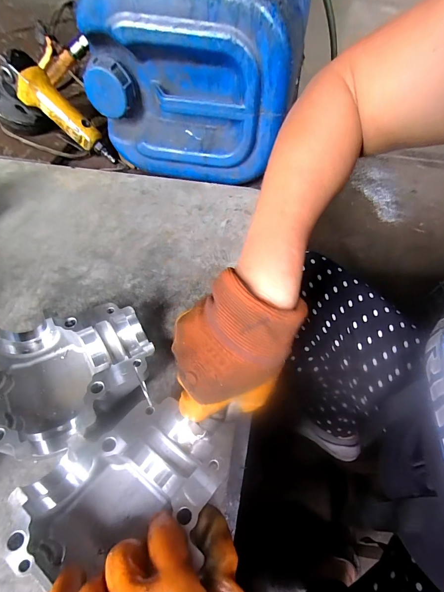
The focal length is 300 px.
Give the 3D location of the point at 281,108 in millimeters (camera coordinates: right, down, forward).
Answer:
(83, -248, 452)

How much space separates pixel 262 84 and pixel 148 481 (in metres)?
0.48

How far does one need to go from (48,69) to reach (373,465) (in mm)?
1033

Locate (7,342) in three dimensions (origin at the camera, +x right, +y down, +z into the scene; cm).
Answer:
(-20.8, 4.9, 29.3)

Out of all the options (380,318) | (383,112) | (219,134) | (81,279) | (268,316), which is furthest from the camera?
(219,134)

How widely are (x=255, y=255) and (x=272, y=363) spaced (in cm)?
8.0

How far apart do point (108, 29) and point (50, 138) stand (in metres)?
0.25

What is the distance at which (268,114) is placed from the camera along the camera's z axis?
0.46m

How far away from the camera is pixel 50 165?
1.824 ft

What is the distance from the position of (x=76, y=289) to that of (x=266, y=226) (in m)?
0.27

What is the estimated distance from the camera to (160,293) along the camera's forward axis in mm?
379

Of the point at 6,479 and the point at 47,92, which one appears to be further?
the point at 47,92

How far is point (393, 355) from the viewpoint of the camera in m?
0.41

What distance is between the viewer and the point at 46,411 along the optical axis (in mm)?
274

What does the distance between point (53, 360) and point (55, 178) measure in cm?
35.2

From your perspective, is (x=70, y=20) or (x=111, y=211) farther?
(x=70, y=20)

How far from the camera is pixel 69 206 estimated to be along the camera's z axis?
1.589 feet

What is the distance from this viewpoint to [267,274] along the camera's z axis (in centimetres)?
21.5

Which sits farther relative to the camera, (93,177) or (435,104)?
(93,177)

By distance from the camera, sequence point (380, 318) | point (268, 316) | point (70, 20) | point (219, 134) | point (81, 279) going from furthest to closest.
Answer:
1. point (70, 20)
2. point (219, 134)
3. point (380, 318)
4. point (81, 279)
5. point (268, 316)

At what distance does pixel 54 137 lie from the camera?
23.68 inches

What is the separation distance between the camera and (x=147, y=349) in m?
0.28

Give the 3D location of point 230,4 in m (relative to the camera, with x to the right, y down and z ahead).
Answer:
(0.011, -0.315, 0.387)
